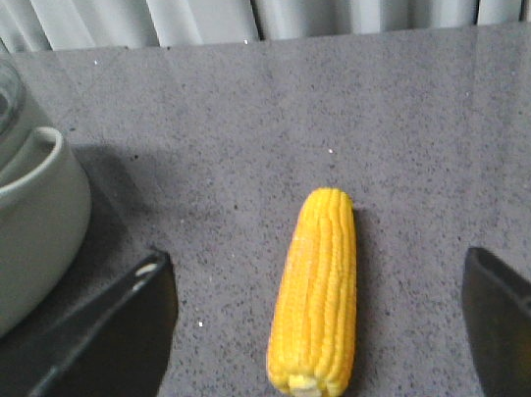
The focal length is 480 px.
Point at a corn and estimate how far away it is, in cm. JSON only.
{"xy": [312, 330], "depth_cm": 27.7}
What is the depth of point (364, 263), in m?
0.367
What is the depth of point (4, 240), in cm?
31.8
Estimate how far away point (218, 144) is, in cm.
51.1
